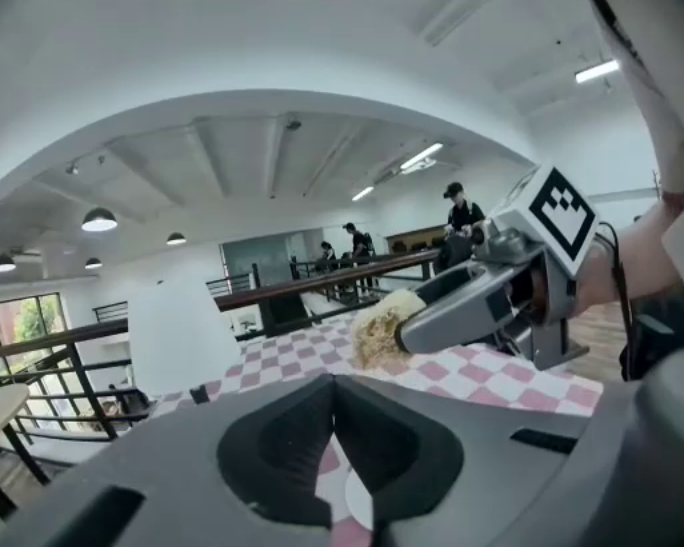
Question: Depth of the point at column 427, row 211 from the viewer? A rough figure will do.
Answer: 19 feet

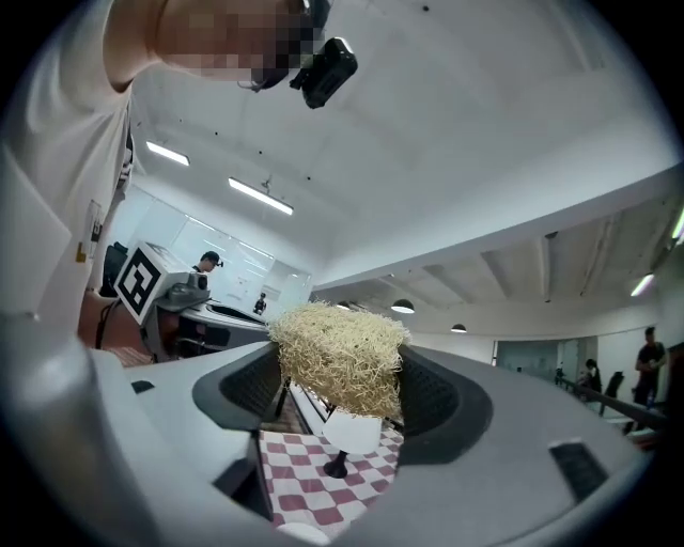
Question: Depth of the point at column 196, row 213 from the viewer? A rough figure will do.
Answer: 10 feet

